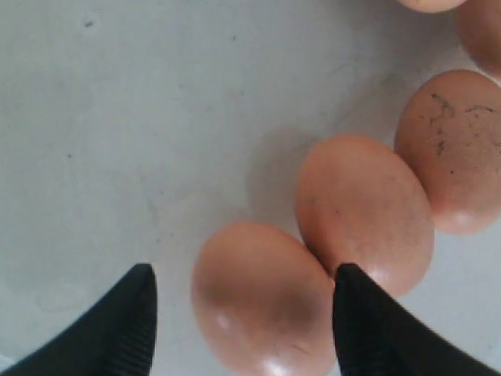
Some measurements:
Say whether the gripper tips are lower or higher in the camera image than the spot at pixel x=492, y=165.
lower
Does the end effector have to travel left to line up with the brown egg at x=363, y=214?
no
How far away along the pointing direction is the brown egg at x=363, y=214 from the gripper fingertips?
~2.3cm
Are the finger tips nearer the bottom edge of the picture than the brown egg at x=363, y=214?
yes
